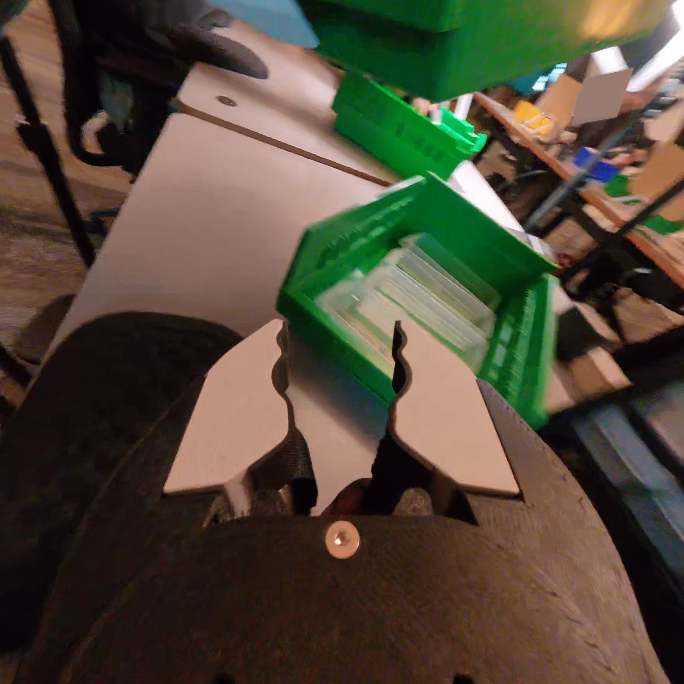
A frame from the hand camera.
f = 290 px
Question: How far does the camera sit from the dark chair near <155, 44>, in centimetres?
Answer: Roughly 58.3 cm.

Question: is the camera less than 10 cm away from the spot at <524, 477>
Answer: yep

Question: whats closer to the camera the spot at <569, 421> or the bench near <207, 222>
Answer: It's the spot at <569, 421>.

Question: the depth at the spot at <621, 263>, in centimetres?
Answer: Around 140.1 cm.

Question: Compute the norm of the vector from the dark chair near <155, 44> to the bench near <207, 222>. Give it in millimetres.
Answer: Roughly 586 mm.

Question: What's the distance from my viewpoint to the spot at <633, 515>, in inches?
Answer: That's 8.7 in.

